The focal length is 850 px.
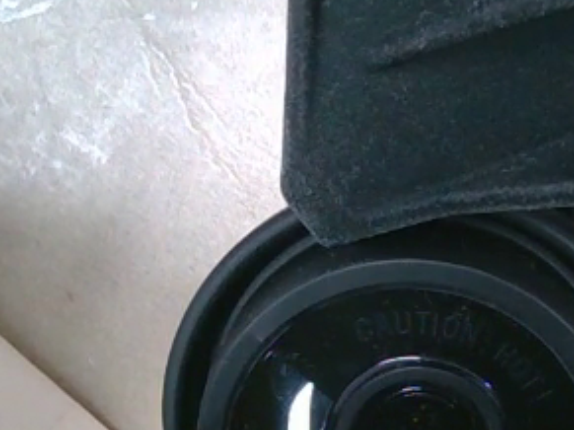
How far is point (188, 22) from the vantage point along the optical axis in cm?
23.2

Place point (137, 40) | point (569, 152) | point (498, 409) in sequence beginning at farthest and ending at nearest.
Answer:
point (137, 40) → point (498, 409) → point (569, 152)

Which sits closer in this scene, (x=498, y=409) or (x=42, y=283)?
(x=498, y=409)

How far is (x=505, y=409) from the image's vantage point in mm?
124

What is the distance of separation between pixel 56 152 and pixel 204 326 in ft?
0.384

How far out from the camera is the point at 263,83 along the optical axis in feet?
0.760

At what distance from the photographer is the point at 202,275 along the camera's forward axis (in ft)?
0.804

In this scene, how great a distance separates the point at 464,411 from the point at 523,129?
0.161 feet

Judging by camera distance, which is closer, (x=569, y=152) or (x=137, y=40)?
(x=569, y=152)

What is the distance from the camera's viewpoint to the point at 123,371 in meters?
0.255

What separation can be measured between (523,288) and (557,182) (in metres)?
0.029

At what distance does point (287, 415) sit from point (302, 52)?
0.187 ft

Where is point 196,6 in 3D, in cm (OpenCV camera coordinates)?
(-2.1, -5.2, 23.1)

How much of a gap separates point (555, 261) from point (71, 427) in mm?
167

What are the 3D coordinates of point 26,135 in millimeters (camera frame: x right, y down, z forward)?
(-67, -20, 246)

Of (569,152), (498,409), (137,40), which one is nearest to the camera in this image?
(569,152)

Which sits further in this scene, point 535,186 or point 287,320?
point 287,320

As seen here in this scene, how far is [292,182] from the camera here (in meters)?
0.124

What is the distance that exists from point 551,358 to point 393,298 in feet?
0.083

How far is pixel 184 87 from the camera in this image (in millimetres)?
236

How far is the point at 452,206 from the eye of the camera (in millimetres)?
108

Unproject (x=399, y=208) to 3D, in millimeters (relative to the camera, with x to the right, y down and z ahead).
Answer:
(15, -1, 115)

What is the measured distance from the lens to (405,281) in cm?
12.2
